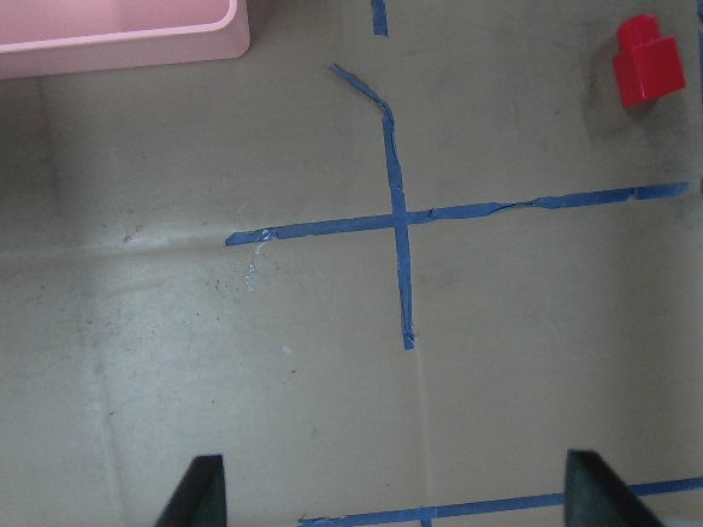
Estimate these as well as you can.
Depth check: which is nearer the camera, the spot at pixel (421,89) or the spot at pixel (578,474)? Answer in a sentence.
I'd say the spot at pixel (578,474).
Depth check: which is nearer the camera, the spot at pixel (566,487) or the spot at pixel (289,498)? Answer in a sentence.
I'd say the spot at pixel (566,487).
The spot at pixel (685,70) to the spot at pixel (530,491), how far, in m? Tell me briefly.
Estimated: 0.347 m.
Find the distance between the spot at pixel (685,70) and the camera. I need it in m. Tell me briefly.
Around 0.414 m.
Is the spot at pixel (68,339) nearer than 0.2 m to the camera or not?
Nope
